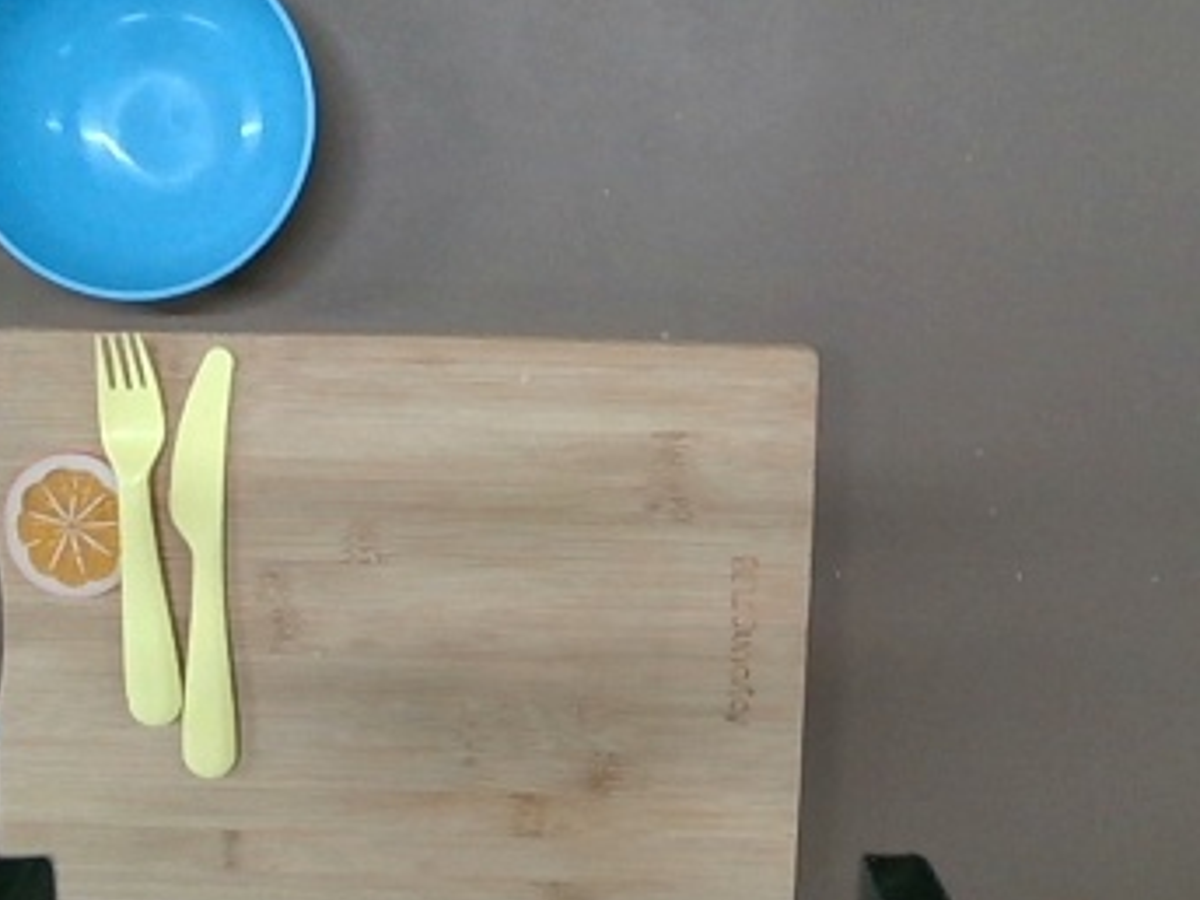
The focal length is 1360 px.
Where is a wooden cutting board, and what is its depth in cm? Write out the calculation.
Position in the image: (516, 558)
Edge pixels: (3, 614), (804, 636)
Size in pixels = sqrt((804 - 3)**2 + (636 - 614)**2) = 801 px
Physical size ~ 32.4 cm
Depth = focal length * physical size / size in pixels = 1360 * 32.4 / 801 = 55.0 cm
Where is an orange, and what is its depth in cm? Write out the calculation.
Position in the image: (64, 548)
Edge pixels: (61, 453), (61, 593)
Size in pixels = 593 - 453 = 140 px
Physical size ~ 5.7 cm
Depth = focal length * physical size / size in pixels = 1360 * 5.7 / 140 = 55.4 cm
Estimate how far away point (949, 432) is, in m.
0.55
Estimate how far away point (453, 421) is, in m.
0.54
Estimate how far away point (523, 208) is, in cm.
54.5
